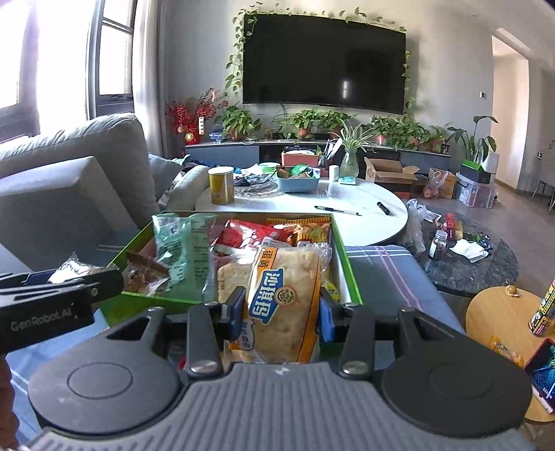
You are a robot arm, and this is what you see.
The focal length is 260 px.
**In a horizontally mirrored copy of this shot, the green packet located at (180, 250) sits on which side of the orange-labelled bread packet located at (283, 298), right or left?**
right

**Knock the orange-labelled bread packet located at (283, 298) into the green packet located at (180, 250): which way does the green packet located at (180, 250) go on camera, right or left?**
left

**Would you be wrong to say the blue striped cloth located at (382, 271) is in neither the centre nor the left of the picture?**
no

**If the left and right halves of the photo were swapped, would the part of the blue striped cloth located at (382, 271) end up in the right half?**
no

